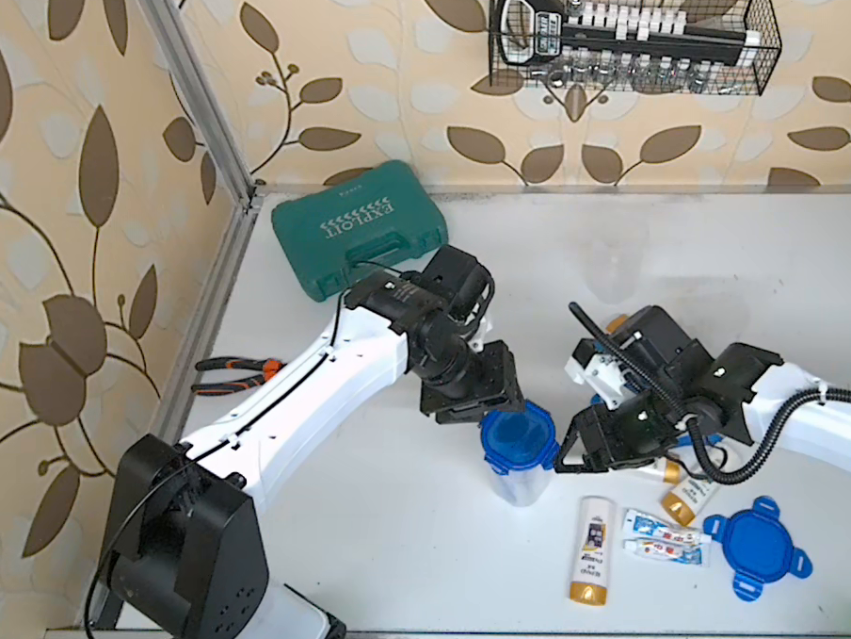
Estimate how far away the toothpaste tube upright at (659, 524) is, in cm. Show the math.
Actual span ≈ 9.7 cm
Edges: (620, 520), (698, 528)
Span in the image = √((698 − 620)² + (528 − 520)²) = 78 px
Focal length ≈ 690 px
Distance from the camera = focal length × actual span ÷ span in the image = 690 × 9.7 ÷ 78 = 85.8 cm
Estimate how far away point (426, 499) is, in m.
1.042
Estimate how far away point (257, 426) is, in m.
0.476
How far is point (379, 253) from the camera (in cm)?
112.4
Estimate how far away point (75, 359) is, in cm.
83.8
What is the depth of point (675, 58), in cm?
88.2
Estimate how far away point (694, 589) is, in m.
0.825
